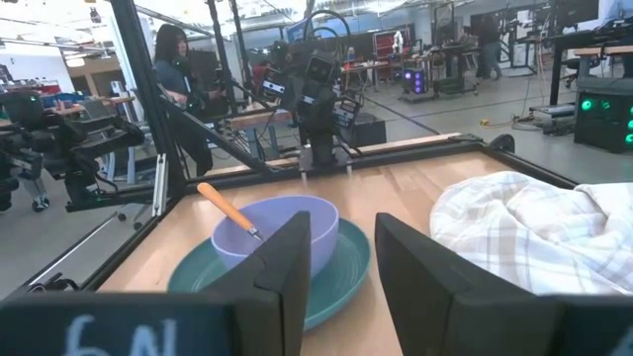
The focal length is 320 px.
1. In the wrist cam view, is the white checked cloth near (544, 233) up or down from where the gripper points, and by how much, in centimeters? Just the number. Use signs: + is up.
-11.9
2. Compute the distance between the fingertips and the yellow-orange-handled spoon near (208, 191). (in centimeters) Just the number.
33.8
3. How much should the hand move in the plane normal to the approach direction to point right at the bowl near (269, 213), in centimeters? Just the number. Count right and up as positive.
-7.4, -14.5
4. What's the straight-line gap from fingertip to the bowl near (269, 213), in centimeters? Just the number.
34.3
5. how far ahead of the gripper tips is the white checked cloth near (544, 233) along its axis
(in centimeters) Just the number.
20.1
